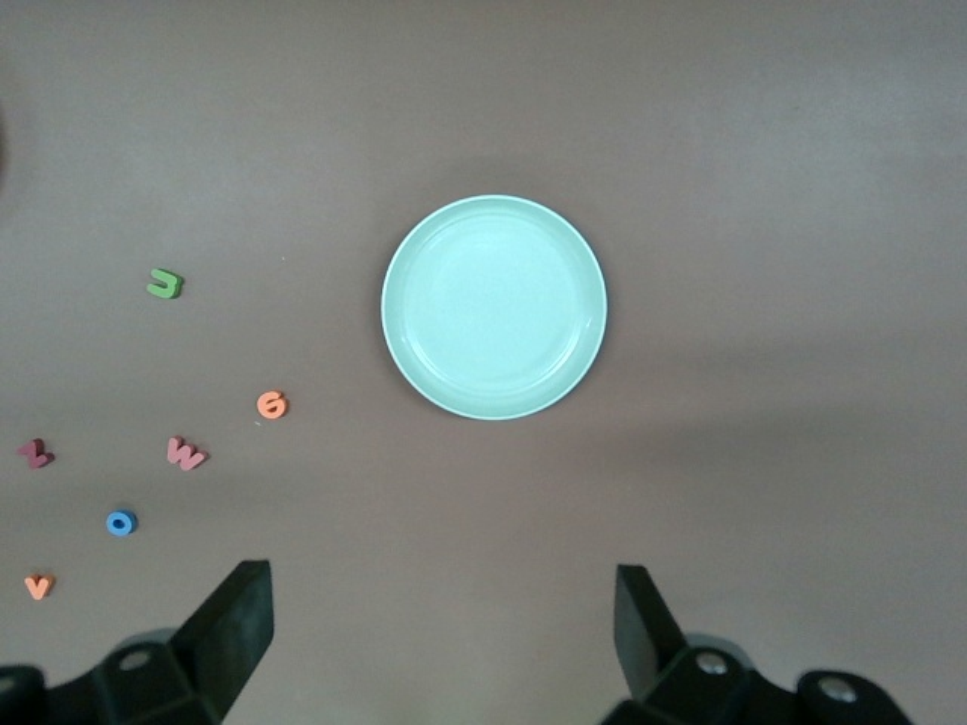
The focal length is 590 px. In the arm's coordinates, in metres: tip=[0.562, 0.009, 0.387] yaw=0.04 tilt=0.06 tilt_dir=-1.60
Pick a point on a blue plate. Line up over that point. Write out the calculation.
Blue plate: at (494, 301)
Where the gripper would land: (472, 357)
Error right in the picture ≈ 0.020 m
Error up in the picture ≈ 0.051 m
Picture right, in the arm's axes = (cos(yaw), sin(yaw)) = (cos(0.04), sin(0.04)) = (0.999, 0.040)
Picture up, in the arm's axes = (-sin(yaw), cos(yaw)) = (-0.040, 0.999)
Move = error right · picture right + error up · picture up = 0.020 · (0.999, 0.040) + 0.051 · (-0.040, 0.999) = (0.018, 0.052) m
Goal = tip + move = (0.562, 0.009) + (0.018, 0.052) = (0.580, 0.061) m
Length of the move = √(0.018² + 0.052²) = 0.055 m
Lined up before moving (within 0.02 m)? 0.055 ≥ 0.02, so no
